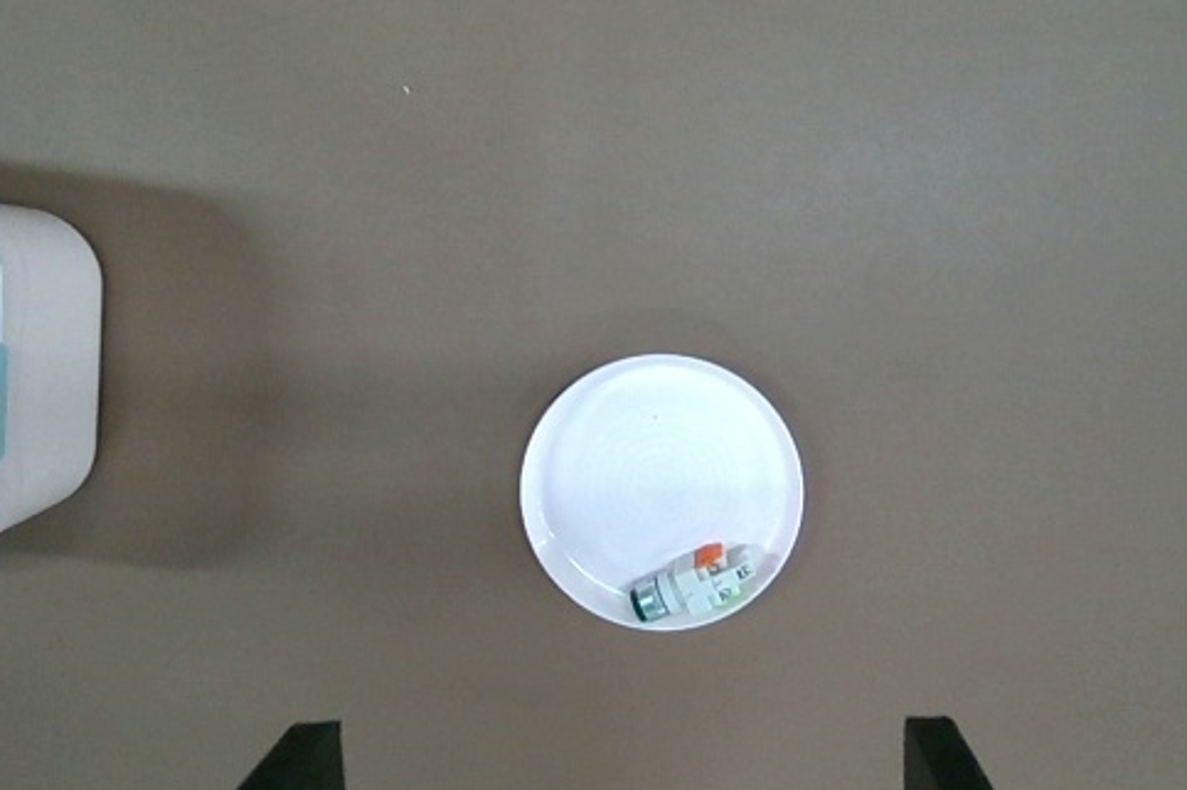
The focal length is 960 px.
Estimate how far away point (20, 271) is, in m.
0.52
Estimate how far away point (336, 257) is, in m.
0.62
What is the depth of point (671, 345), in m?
0.62
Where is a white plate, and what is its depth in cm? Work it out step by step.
Location: (631, 473)
Edges: (520, 493), (804, 493)
Apparent size = 804 − 520 = 284 px
True size ≈ 18.5 cm
Depth = focal length × true size ÷ apparent size = 960 × 18.5 ÷ 284 = 62.5 cm
